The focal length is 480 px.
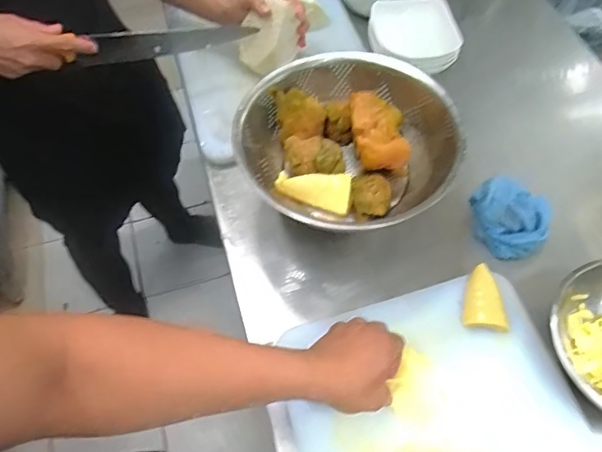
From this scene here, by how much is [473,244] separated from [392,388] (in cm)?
26.8

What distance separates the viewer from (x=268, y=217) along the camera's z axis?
29.29 inches

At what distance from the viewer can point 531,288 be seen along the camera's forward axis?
2.656 feet

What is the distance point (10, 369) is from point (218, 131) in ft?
1.79

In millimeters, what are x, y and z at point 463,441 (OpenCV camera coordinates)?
(196, 260, 576)

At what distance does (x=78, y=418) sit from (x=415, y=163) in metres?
0.52

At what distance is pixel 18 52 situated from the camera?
0.67m

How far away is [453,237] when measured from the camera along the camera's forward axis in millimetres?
748

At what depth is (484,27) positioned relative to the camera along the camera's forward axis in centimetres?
172.0

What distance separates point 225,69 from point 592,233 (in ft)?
2.26

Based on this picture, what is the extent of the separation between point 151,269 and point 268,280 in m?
1.07

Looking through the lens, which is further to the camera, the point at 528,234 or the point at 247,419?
the point at 247,419

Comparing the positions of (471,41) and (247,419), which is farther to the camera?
(471,41)

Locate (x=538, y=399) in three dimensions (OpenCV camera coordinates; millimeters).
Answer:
(320, 234, 640)

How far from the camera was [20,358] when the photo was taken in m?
0.35

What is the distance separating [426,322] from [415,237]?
16.3 centimetres

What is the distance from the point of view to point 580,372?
623 millimetres

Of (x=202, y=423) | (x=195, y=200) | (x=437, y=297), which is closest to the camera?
(x=437, y=297)

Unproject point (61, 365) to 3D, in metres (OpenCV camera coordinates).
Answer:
(-0.177, 0.103, 0.363)

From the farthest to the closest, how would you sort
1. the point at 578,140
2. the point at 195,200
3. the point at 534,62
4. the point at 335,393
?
the point at 578,140, the point at 534,62, the point at 195,200, the point at 335,393

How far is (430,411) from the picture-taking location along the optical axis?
59.1cm

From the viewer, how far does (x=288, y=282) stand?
2.326ft

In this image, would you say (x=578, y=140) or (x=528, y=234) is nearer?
(x=528, y=234)
